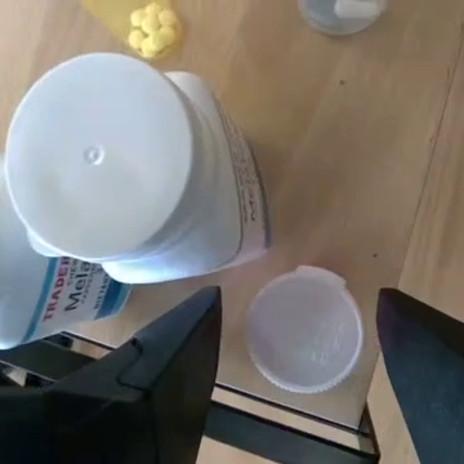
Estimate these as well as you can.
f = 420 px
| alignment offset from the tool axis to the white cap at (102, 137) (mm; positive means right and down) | (-41, -46) |
